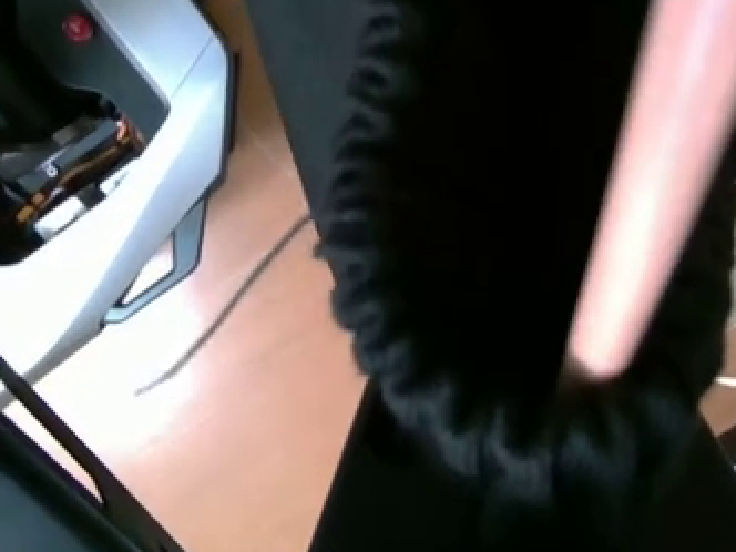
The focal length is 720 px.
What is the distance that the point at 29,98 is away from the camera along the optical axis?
882 millimetres

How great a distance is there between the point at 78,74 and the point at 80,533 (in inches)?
28.63

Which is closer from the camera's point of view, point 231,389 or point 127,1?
point 127,1

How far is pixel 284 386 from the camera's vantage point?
4.172ft

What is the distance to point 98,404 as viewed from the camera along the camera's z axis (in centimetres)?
123.5

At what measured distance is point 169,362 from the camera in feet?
4.03

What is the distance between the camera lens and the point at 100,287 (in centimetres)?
91.4

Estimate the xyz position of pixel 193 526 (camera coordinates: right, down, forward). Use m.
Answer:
(-0.315, 0.459, 1.341)

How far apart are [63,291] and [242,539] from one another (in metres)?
0.67

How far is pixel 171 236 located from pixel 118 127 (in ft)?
0.49

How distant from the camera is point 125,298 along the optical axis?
3.199 ft

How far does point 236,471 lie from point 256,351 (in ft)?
0.78

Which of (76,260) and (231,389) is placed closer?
(76,260)

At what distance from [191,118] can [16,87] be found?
0.657ft

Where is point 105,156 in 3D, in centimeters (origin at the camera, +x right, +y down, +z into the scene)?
(-33.3, -15.3, 94.3)

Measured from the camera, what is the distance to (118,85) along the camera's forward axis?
87.8cm

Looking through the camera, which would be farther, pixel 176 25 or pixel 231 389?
pixel 231 389

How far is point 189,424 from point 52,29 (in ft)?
2.25

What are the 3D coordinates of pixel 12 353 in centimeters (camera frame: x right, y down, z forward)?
(-44.0, 9.7, 93.3)

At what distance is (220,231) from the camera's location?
116.0 centimetres

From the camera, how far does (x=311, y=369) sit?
1263mm
